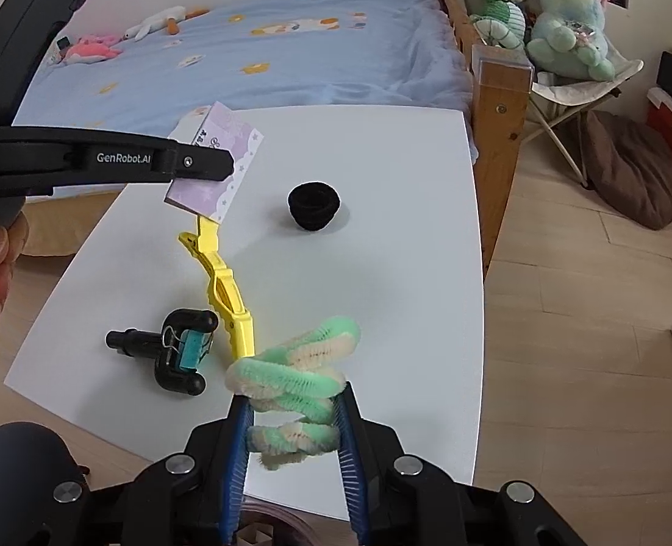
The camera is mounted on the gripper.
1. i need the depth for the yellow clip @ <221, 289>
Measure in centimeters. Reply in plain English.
Somewhere near 20.9 centimetres.
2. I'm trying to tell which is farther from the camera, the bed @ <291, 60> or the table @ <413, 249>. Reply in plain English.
It's the bed.
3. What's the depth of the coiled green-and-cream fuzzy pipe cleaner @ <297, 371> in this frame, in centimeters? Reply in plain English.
Close to 10.6 centimetres.
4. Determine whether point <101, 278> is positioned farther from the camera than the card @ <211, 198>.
Yep
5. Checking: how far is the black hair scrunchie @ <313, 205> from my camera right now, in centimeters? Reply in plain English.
Looks like 26.5 centimetres.
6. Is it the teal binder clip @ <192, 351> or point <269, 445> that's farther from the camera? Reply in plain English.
My answer is the teal binder clip @ <192, 351>.
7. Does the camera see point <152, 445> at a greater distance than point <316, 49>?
Nope
